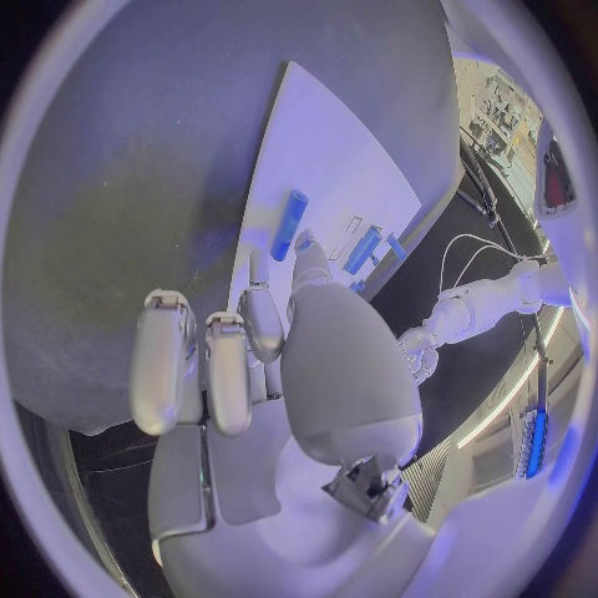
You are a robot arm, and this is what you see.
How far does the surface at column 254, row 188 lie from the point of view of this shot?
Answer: 100 mm
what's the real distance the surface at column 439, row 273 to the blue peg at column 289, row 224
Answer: 864 mm
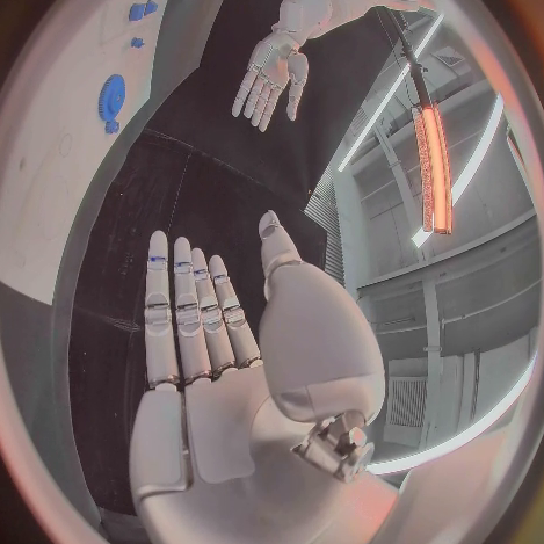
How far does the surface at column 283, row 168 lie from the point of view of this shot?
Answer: 1053 mm
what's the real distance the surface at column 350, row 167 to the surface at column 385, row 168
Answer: 685 mm
